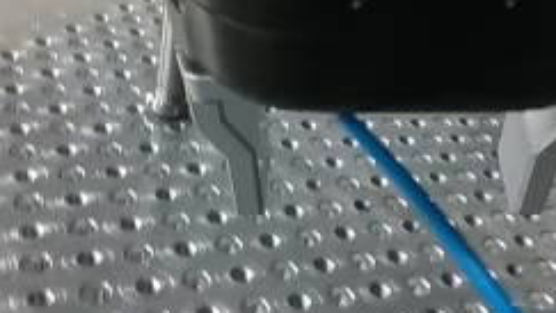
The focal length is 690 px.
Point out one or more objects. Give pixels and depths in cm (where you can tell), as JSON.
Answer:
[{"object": "upright post", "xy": [168, 78], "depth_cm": 27.6}, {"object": "blue cable", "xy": [467, 270]}, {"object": "table", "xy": [17, 245], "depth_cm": 20.9}]

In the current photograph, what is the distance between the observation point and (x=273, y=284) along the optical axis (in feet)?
0.703

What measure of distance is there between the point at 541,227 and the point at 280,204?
10.6 centimetres

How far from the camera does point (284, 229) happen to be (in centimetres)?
23.8

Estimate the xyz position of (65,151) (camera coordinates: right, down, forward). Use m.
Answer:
(-0.075, -0.002, 0.254)

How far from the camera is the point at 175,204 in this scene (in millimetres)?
238

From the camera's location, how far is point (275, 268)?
222 millimetres

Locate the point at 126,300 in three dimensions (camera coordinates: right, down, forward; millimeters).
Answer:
(-42, 40, 199)

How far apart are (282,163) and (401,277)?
0.069m

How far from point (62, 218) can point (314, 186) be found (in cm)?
9.1

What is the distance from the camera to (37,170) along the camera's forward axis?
0.240 meters

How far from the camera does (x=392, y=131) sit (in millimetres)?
310

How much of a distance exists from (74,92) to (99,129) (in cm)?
2.5

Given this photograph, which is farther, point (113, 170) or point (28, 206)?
point (113, 170)

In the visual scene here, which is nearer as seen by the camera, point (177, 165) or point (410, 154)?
point (177, 165)

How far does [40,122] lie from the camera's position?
10.36 inches

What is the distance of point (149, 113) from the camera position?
0.283 metres

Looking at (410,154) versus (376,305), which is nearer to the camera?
(376,305)
